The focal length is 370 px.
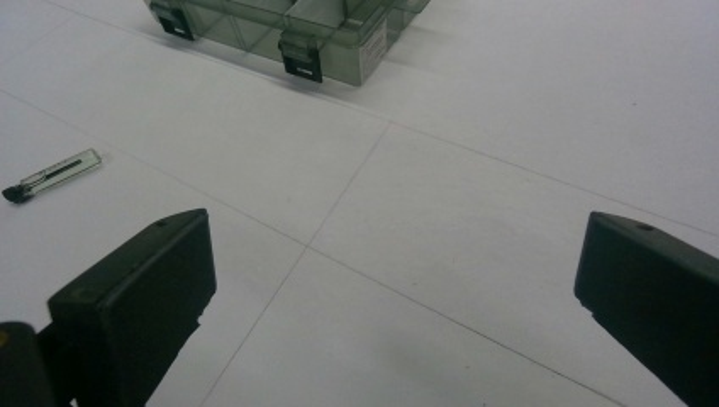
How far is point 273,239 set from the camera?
0.630ft

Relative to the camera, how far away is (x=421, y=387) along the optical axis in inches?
5.97

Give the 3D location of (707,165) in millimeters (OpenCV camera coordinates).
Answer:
(186, -20, 195)

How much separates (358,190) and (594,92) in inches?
6.32

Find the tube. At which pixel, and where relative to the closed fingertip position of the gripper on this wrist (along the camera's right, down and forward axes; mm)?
(51, 175), offset (-191, -23, 104)

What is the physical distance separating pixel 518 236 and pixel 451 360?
0.069m

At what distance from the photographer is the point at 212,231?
0.197 m

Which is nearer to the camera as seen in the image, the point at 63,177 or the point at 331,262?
the point at 331,262

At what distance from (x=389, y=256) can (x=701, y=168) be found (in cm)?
17.3

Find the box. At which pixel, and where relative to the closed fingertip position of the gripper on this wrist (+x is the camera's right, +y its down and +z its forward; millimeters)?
[289,26], offset (-51, -113, 108)

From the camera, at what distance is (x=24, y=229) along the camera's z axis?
0.682 feet

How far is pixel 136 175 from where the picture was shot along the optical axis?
222 mm

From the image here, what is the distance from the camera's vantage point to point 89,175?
0.225m

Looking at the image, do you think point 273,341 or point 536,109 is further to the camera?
point 536,109

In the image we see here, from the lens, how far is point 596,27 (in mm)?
258

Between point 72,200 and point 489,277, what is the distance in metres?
0.237

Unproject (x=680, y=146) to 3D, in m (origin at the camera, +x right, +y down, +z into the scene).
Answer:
(0.178, -0.031, 0.202)

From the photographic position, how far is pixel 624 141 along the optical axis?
207 mm

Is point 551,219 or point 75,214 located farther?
point 75,214
